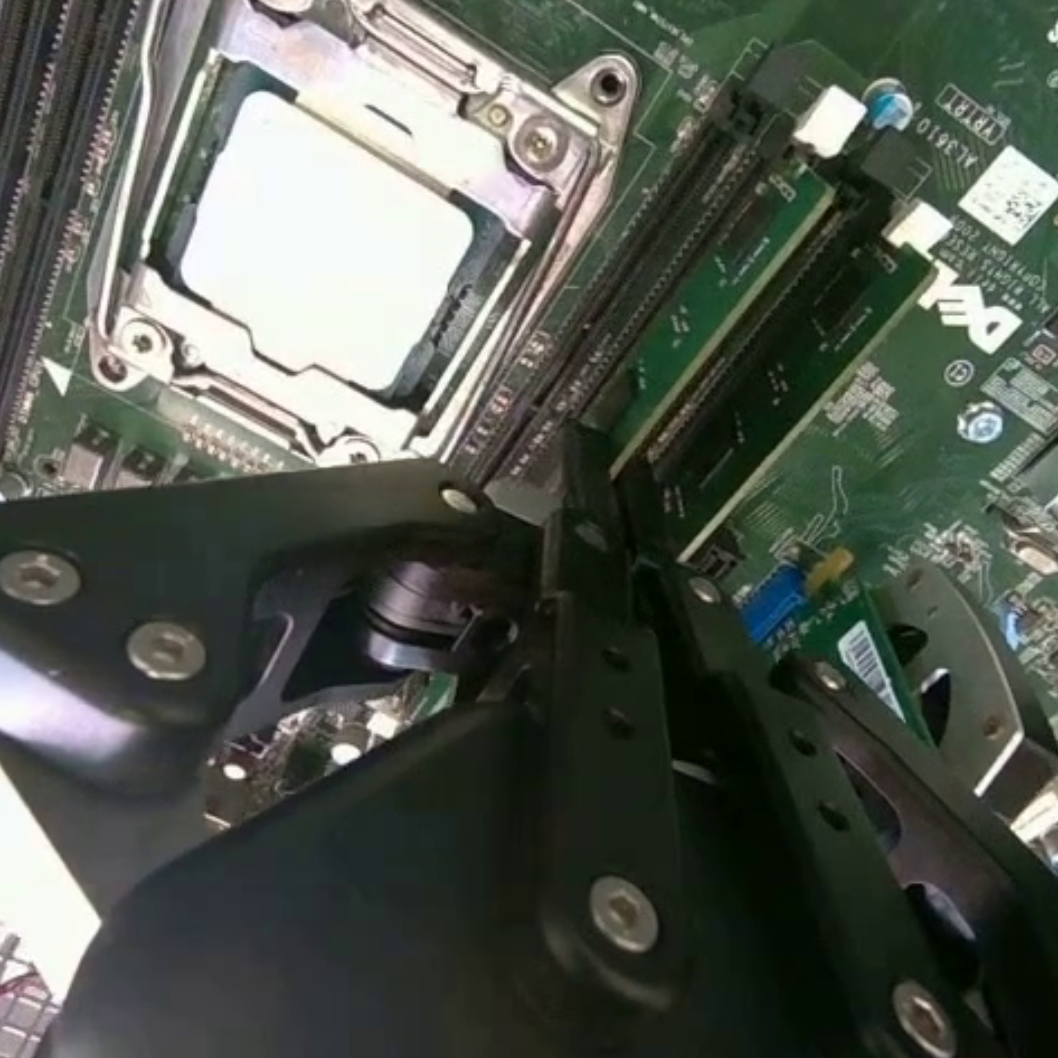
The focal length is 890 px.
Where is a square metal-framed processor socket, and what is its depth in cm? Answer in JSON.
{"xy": [356, 202], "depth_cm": 14.9}
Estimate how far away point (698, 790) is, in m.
0.09
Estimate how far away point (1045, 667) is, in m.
0.20
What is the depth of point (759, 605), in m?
0.19
